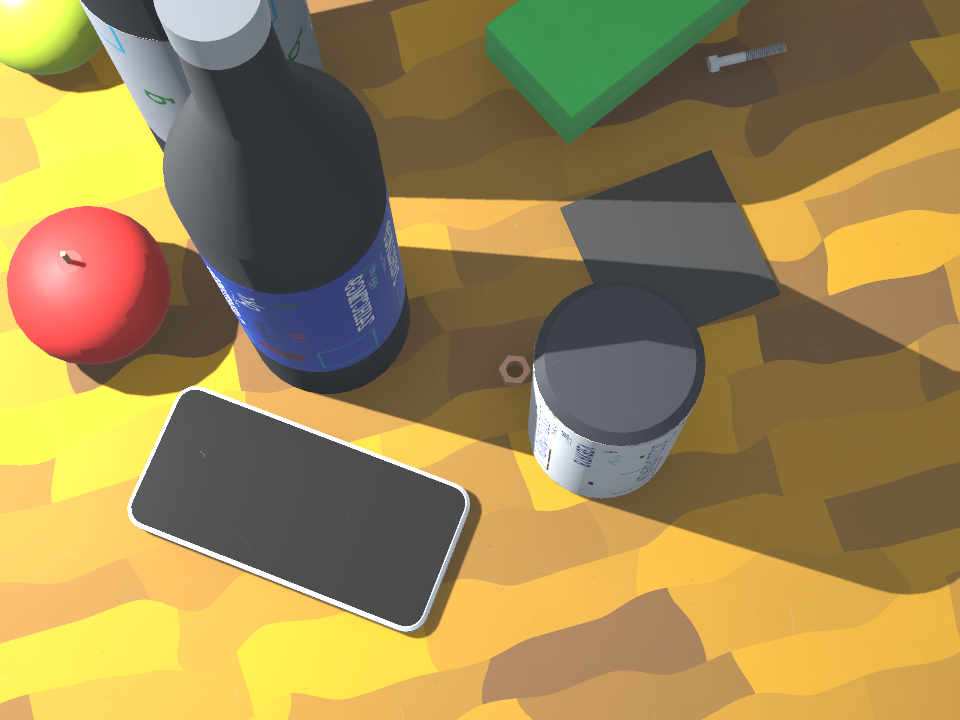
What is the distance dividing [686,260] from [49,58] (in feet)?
1.035

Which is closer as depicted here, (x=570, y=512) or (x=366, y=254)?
(x=366, y=254)

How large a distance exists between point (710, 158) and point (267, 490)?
264 millimetres

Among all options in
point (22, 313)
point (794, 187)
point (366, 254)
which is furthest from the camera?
point (794, 187)

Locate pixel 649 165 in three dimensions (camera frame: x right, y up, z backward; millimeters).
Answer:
(82, 95, -711)

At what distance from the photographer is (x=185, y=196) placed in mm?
496

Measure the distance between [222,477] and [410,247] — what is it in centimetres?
14.1

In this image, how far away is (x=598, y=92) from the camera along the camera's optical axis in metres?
0.686

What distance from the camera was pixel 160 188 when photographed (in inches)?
27.99

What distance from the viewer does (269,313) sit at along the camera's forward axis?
564mm

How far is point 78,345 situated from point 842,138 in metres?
0.374

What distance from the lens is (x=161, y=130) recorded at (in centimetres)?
65.8

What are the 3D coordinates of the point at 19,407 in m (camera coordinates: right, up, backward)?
(-0.215, -0.022, -0.682)

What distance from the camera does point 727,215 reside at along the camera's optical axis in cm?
70.0

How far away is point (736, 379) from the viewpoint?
0.681m

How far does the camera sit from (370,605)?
2.124ft

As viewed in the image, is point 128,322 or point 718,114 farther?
point 718,114

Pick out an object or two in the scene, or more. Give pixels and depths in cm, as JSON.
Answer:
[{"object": "bottle", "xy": [284, 199], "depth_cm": 48.2}, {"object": "tile", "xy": [675, 239], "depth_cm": 69.7}]
